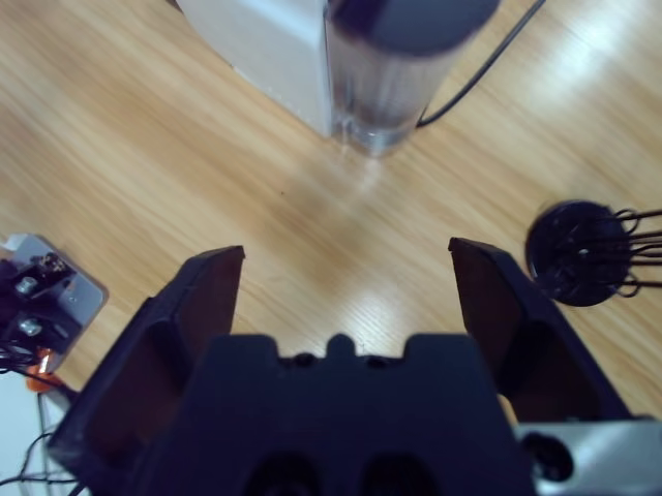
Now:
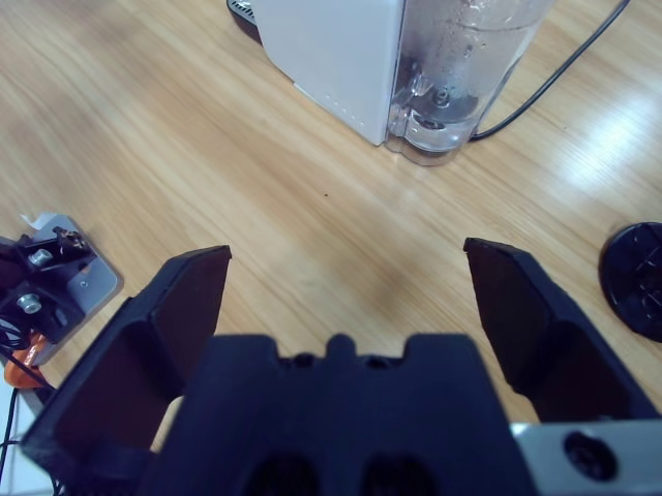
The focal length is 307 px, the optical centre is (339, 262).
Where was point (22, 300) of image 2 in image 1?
[23, 326]
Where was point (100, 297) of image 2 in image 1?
[91, 309]
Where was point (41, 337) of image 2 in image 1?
[49, 350]
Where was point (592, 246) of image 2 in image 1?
[521, 225]
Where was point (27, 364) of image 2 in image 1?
[42, 373]
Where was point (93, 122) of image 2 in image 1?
[34, 130]
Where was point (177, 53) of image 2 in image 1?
[103, 37]
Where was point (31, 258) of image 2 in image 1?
[18, 288]
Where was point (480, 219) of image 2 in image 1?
[424, 207]
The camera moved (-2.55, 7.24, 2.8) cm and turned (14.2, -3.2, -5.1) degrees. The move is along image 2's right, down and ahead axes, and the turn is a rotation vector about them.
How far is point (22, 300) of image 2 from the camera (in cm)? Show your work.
Same point in image 1: (23, 326)
Lens distortion: too large to triangulate
Depth by eye: about 24.9 cm
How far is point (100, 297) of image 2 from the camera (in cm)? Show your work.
Same point in image 1: (91, 309)
Lens distortion: small
With the camera's turn undone = (91, 309) rotated by (-14.2, 3.2, 5.1) degrees = (98, 365)
Parallax in y = 365 - 297 = 68 px
Pixels from centre = 365 - 262 = 103 px
Depth = (focal length * move down - pixels from centre * move ahead) / parallax = (307 * 7.24 - 103 * 2.8) / 68 = (2222.68 - 288.4) / 68 = 1934.28 / 68 = 28.4 cm
